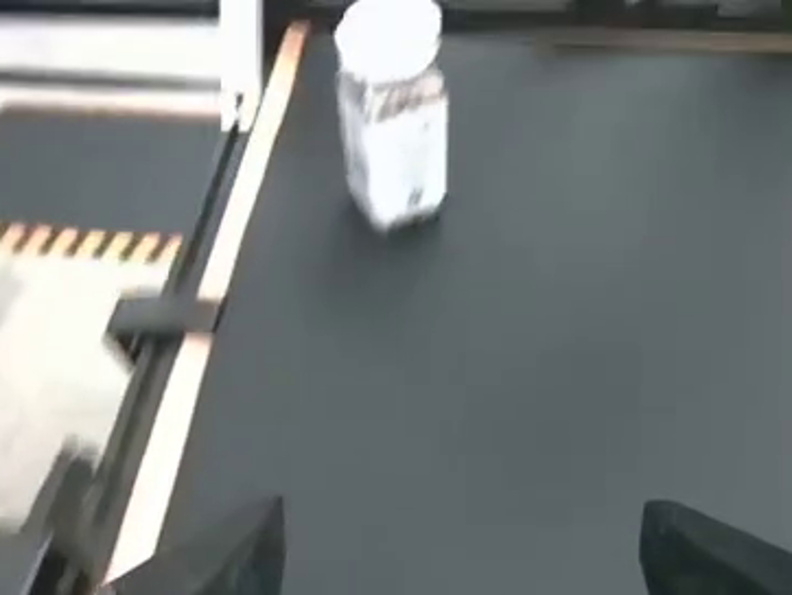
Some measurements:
1. If the fingertips moved straight toward the white lid and could travel 10 cm, would they reach it?
No
2. In the direction the gripper is pointing, would moving 20 cm leave the fingertips short of the white-lidded jar?
Yes
3. If the white-lidded jar moves to the left, does it get farther from the gripper?
Yes
